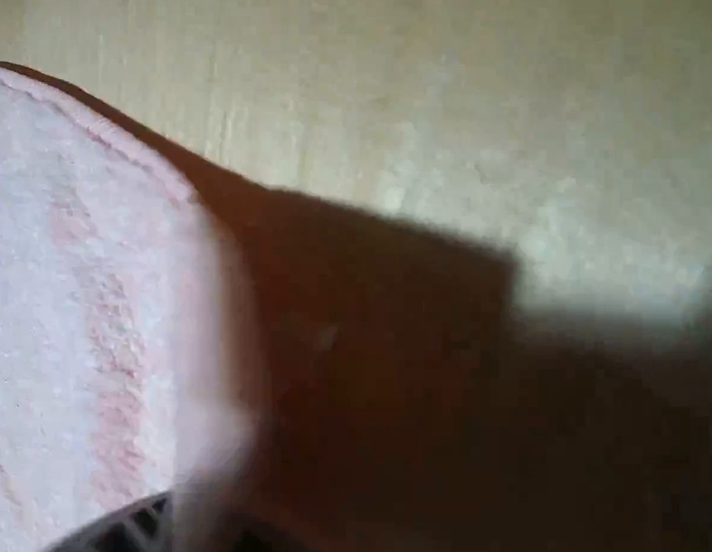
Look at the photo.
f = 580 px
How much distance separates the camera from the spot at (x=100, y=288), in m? It's 0.146 m away.
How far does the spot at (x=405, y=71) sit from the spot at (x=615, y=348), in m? ~0.047 m
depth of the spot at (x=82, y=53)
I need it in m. Maybe 0.162 m.
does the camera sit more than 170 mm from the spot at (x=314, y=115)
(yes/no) No.
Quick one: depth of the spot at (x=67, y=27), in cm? I'd say 16.8 cm.
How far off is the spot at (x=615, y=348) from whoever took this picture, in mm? I'd estimate 72 mm.
